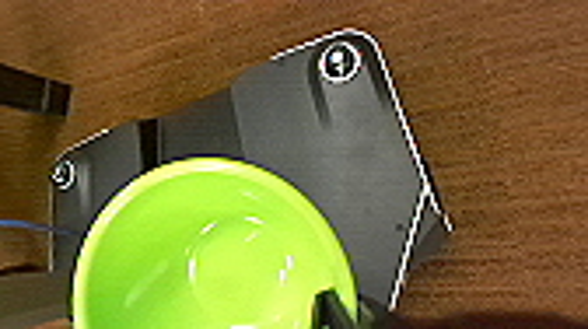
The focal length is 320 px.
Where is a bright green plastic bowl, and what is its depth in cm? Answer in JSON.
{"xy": [211, 253], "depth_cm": 17.1}
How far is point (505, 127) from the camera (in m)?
0.591
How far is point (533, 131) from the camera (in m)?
0.574
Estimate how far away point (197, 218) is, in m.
0.168
